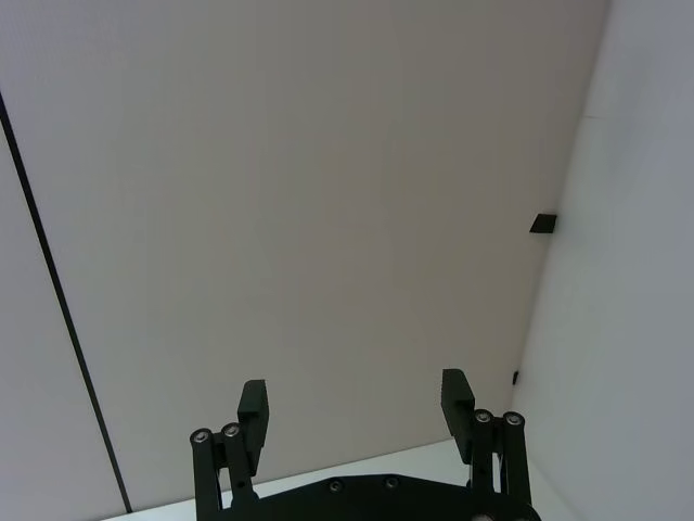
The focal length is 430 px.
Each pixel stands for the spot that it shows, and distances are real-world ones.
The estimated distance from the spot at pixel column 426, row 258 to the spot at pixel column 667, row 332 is 174 millimetres.
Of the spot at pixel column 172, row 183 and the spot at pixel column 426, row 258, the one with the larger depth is the spot at pixel column 426, row 258.
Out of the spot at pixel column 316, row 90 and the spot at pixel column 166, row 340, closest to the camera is the spot at pixel column 316, row 90.
